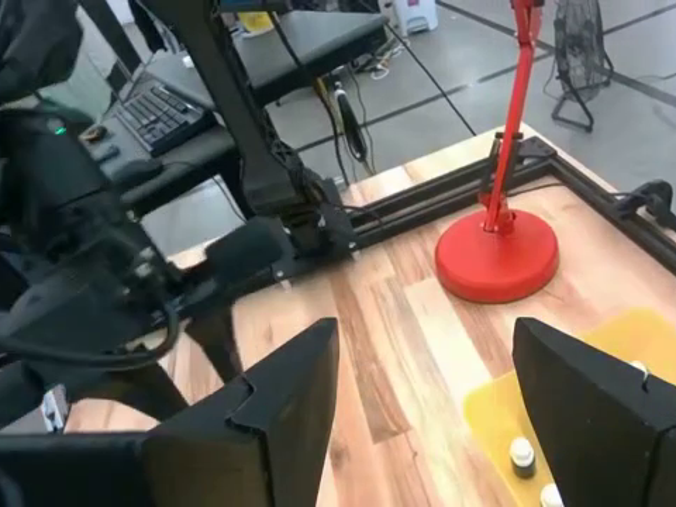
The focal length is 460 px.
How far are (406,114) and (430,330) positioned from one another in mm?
2635

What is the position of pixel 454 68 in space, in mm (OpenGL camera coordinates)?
(848, 1347, -3263)

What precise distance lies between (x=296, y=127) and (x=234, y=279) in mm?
3033

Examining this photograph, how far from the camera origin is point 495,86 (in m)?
2.854

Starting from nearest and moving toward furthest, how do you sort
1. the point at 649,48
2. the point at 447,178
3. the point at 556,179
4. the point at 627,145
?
1. the point at 556,179
2. the point at 447,178
3. the point at 627,145
4. the point at 649,48

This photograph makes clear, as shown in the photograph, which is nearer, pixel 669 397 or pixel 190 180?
pixel 669 397

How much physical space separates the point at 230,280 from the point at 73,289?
7.7 cm

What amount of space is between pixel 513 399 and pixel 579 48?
8.389 feet

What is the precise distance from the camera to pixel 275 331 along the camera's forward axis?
1.952ft

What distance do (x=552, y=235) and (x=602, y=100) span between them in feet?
7.623

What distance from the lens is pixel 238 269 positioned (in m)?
0.269

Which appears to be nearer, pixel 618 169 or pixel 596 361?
pixel 596 361

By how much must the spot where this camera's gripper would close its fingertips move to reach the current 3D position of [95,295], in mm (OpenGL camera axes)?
(-132, 0, -113)

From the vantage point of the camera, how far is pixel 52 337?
21.9 centimetres

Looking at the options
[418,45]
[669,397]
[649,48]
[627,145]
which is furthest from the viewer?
[418,45]

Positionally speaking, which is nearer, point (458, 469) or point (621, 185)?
point (458, 469)

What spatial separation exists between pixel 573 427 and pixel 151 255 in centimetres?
25.0

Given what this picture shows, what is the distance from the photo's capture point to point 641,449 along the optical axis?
0.058 m

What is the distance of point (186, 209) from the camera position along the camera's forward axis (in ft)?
8.575

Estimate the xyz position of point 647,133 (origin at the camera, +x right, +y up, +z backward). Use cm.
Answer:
(145.8, 57.0, -201.7)

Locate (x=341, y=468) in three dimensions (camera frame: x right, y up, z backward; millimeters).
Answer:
(4, -201, -427)

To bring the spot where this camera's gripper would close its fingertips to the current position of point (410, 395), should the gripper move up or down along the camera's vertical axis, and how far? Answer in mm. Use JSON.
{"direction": "down", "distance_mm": 125}

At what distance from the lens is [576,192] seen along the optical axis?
0.593 meters

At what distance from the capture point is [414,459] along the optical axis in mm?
408

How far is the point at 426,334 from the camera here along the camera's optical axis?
0.509 m

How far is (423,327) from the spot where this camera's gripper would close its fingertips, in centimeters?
42.3

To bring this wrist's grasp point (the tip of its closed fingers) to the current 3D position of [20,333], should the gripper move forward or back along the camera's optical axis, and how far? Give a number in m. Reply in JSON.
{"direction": "forward", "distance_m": 0.106}
